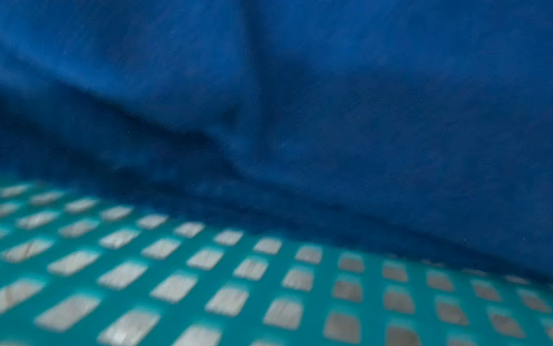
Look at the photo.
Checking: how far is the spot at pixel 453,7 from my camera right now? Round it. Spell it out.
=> Eleven centimetres.
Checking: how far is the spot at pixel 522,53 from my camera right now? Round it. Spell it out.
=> Eleven centimetres.
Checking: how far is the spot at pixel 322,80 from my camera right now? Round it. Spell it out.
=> Twelve centimetres.
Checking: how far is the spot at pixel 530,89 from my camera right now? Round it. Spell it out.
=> Eleven centimetres.
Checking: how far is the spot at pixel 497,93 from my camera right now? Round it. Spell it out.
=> Eleven centimetres.
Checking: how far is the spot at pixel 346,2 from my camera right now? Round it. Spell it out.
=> Twelve centimetres.
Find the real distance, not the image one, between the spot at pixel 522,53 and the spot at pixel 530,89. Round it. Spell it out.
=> One centimetre.
